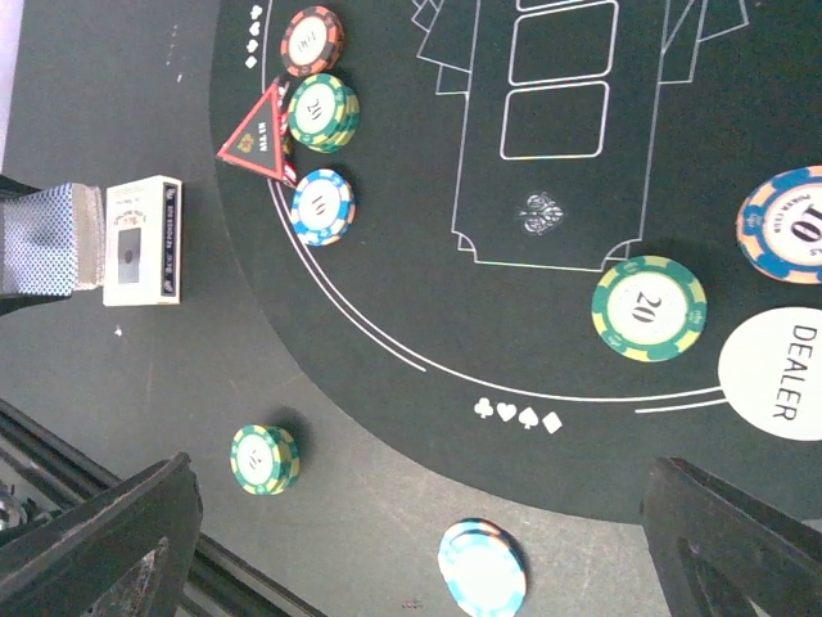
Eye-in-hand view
Query: Someone ordered these by distance from the lens, farthest first: the blue chip at <324, 199>, then the green chip at <649, 307>. Is that wrong or correct?
Result: correct
Query: If the arm picks up objects in order from the left of the image to the right, which does it grab first, the green chip at <649, 307> or the blue chip at <324, 199>?
Result: the blue chip
Query: Which side of centre, right or left, is the only one the green chip at <649, 307> is present in?
Result: right
Query: A rope from the camera is just long enough to reach the blue chip at <324, 199>. Would it reach the green chip at <649, 307> too?
Result: yes
